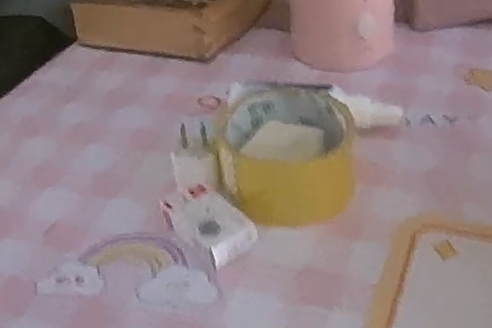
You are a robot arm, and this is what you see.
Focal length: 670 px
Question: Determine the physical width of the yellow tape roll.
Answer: 3.0 in

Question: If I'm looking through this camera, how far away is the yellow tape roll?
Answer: 14.6 in

